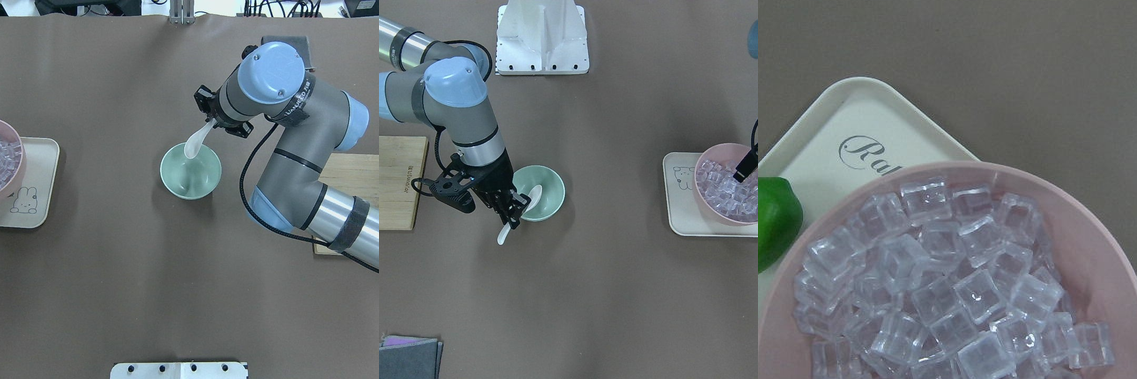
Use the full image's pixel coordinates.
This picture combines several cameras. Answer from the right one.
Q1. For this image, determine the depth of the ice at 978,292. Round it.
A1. 0.23 m

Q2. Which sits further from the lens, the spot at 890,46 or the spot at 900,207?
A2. the spot at 890,46

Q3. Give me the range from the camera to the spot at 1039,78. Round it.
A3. 0.31 m

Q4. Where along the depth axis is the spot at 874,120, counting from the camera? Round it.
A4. 0.30 m

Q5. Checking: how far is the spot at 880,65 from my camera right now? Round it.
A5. 0.31 m

